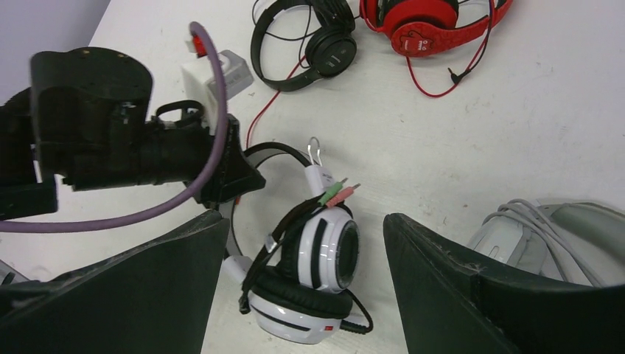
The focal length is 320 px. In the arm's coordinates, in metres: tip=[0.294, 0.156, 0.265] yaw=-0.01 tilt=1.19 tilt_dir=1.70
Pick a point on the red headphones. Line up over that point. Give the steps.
Red headphones: pixel (421, 32)
Where the gripper would land: (377, 251)
Error right in the image: about 0.076 m
Error up in the image: about 0.246 m
Image right, in the arm's axes = (cos(yaw), sin(yaw)) = (cos(-0.01), sin(-0.01)) = (1.000, -0.010)
Image up, in the arm's axes = (-sin(yaw), cos(yaw)) = (0.010, 1.000)
Move = error right * image right + error up * image up = 0.076 * (1.000, -0.010) + 0.246 * (0.010, 1.000) = (0.078, 0.245) m
Goal = tip + move = (0.294, 0.156) + (0.078, 0.245) = (0.372, 0.401) m
Length of the move = sqrt(0.078^2 + 0.245^2) = 0.257 m
Lined up before the move (within 0.02 m)? 0.257 >= 0.02, so no
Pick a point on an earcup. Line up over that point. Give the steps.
Earcup: pixel (318, 304)
Where the gripper would land: (377, 251)
Error right in the image: about -0.038 m
Error up in the image: about -0.051 m
Image right, in the arm's axes = (cos(yaw), sin(yaw)) = (cos(-0.01), sin(-0.01)) = (1.000, -0.010)
Image up, in the arm's axes = (-sin(yaw), cos(yaw)) = (0.010, 1.000)
Move = error right * image right + error up * image up = -0.038 * (1.000, -0.010) + (-0.051) * (0.010, 1.000) = (-0.039, -0.051) m
Goal = tip + move = (0.294, 0.156) + (-0.039, -0.051) = (0.255, 0.105) m
Length of the move = sqrt((-0.039)^2 + (-0.051)^2) = 0.064 m
Lined up before the move (within 0.02 m)? 0.064 >= 0.02, so no
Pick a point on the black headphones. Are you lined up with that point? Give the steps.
Black headphones: pixel (331, 47)
Where the gripper would land: (377, 251)
Error right in the image: about -0.037 m
Error up in the image: about 0.255 m
Image right, in the arm's axes = (cos(yaw), sin(yaw)) = (cos(-0.01), sin(-0.01)) = (1.000, -0.010)
Image up, in the arm's axes = (-sin(yaw), cos(yaw)) = (0.010, 1.000)
Move = error right * image right + error up * image up = -0.037 * (1.000, -0.010) + 0.255 * (0.010, 1.000) = (-0.034, 0.255) m
Goal = tip + move = (0.294, 0.156) + (-0.034, 0.255) = (0.260, 0.411) m
Length of the move = sqrt((-0.034)^2 + 0.255^2) = 0.257 m
Lined up (within 0.02 m)? 0.257 >= 0.02, so no
